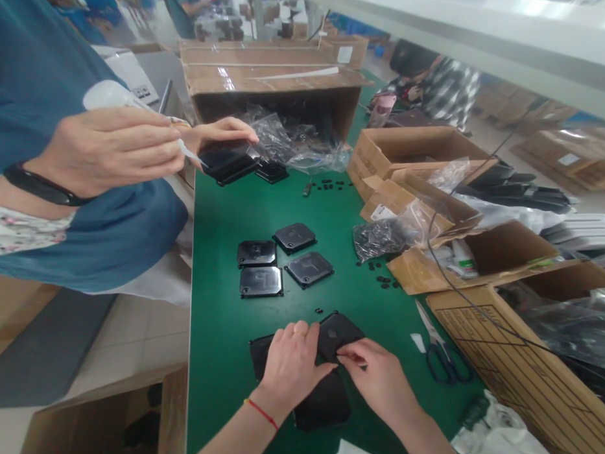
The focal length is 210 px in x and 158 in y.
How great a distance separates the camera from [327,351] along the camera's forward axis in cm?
36.7

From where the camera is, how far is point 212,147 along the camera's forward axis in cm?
32.1

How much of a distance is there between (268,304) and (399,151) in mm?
751

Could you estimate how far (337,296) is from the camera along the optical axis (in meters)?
0.468

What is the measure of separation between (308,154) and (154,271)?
659 mm

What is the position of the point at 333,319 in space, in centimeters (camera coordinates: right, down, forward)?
(6.3, 25.0, 41.2)

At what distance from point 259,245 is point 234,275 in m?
0.112

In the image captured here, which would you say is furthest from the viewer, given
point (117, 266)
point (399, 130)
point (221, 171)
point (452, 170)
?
point (399, 130)

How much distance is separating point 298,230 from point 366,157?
13.90 inches

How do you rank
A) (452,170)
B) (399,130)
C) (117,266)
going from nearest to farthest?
1. (117,266)
2. (452,170)
3. (399,130)

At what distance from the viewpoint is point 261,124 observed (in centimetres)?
71.2

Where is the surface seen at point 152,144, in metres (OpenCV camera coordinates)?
(-0.133, -0.097, 0.182)

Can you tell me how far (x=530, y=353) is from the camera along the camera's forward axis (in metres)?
0.286

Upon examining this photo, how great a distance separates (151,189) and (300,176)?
46.0 cm

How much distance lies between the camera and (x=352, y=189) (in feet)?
2.333

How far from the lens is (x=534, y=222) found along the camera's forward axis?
18.66 inches

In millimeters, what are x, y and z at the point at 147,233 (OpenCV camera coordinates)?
(-335, 19, 438)

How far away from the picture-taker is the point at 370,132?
0.639m

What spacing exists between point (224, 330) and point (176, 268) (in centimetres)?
36.0

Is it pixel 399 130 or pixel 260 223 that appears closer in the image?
pixel 260 223

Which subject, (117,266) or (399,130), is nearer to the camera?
(117,266)

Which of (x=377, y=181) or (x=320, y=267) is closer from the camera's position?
(x=320, y=267)

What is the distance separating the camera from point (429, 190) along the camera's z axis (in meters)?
0.494
